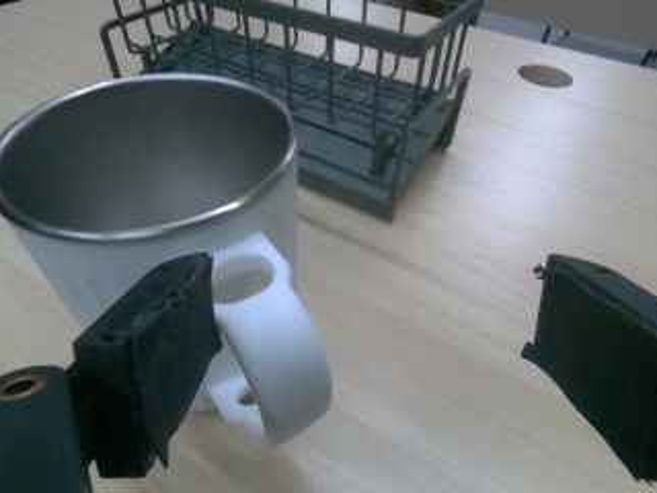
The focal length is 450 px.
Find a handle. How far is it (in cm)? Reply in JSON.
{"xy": [263, 319], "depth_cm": 9.6}
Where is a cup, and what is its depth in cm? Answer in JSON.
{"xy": [140, 173], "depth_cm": 17.3}
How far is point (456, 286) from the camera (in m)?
0.230
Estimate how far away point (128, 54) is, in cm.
41.6
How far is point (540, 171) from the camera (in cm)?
30.5
